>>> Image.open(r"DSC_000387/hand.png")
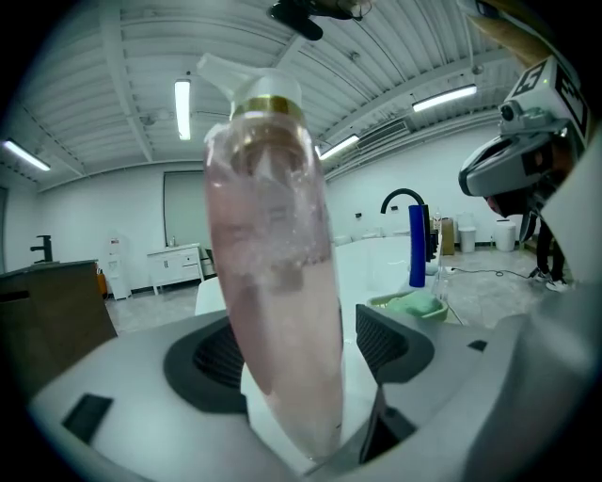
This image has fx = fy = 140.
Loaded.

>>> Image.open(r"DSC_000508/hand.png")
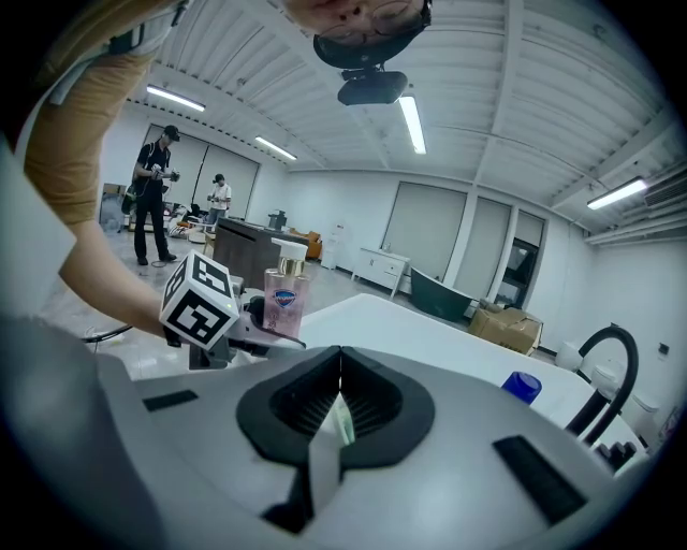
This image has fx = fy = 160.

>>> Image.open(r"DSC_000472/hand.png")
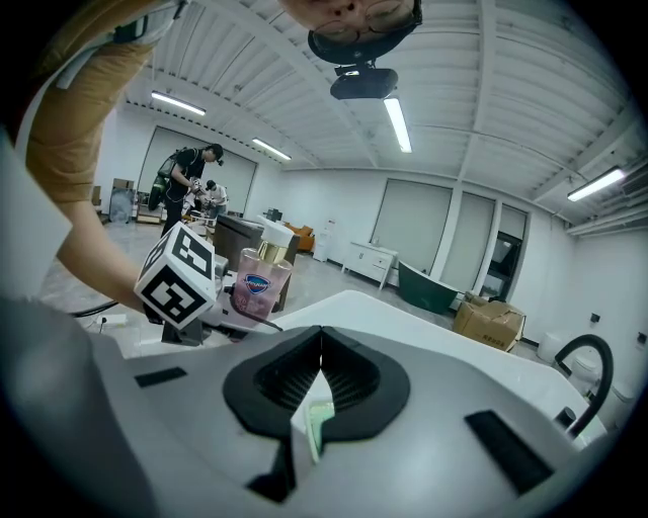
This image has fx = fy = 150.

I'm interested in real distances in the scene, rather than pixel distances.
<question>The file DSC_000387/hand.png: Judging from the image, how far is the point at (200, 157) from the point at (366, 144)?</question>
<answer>3.78 metres</answer>
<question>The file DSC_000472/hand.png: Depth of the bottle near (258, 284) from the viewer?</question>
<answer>0.18 metres</answer>
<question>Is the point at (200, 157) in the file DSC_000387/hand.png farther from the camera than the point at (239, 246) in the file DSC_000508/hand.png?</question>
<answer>yep</answer>
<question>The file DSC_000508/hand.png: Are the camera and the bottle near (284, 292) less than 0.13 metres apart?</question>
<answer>nope</answer>
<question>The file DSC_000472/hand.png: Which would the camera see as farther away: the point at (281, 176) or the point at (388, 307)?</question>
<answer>the point at (281, 176)</answer>
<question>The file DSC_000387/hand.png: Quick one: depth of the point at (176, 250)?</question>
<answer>1.99 metres</answer>
